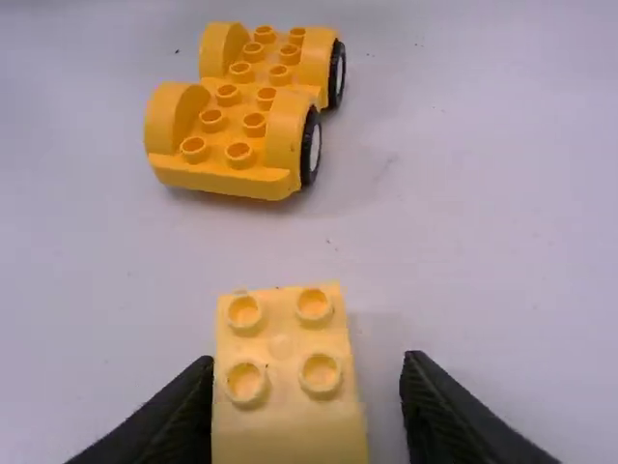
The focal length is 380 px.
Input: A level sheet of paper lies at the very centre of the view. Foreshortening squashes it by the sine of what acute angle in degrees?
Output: 53
